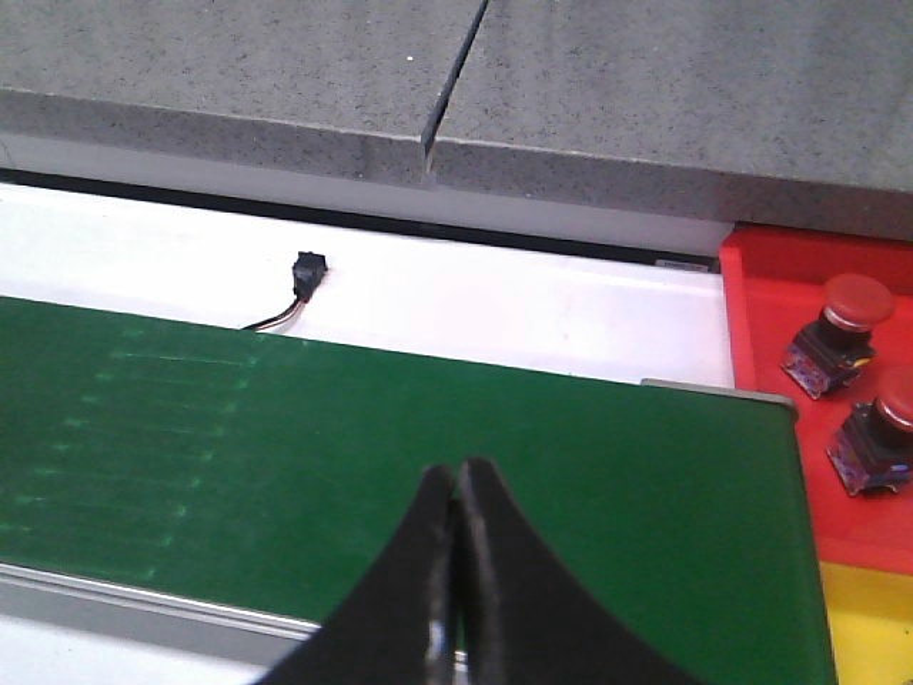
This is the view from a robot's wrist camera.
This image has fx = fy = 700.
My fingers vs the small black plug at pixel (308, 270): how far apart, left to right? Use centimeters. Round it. Close to 11 cm to the left.
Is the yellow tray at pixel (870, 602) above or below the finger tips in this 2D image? In the 2D image, the yellow tray at pixel (870, 602) is below the finger tips.
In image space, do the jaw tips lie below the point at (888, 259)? Yes.
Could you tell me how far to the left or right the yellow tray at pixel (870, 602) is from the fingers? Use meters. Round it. Estimate: 0.20 m to the right.
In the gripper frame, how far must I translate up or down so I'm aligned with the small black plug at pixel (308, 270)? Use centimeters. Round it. It's 7 cm down in the gripper's frame.
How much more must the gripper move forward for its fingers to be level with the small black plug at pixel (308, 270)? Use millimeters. About 401 mm along the axis.
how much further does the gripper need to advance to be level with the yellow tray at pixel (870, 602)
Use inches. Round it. 7 in forward.
